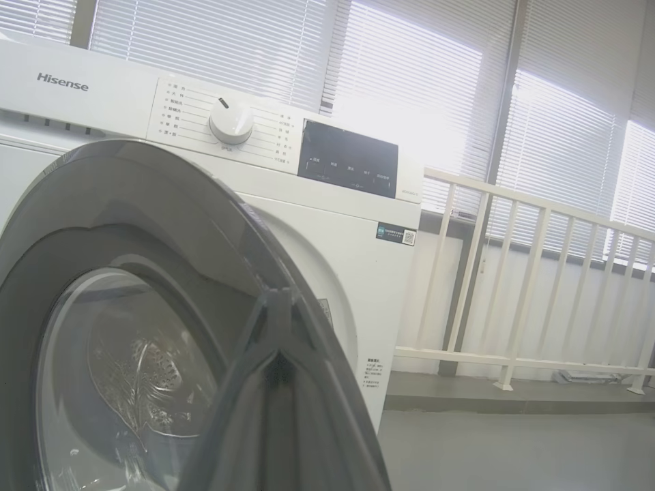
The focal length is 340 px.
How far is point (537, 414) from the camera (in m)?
1.37
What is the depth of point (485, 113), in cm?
145.3
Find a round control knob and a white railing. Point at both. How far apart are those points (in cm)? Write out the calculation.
Round control knob: pixel (230, 113), depth: about 39.9 cm
White railing: pixel (627, 321), depth: about 155.6 cm
Gap in the image plane: about 180.2 cm
Depth gap = 155.6 - 39.9 = 115.7 cm
Total distance = sqrt(gap in the image plane^2 + depth gap^2) = sqrt(180.2^2 + 115.7^2) = 214.1 cm
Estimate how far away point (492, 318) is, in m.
1.42
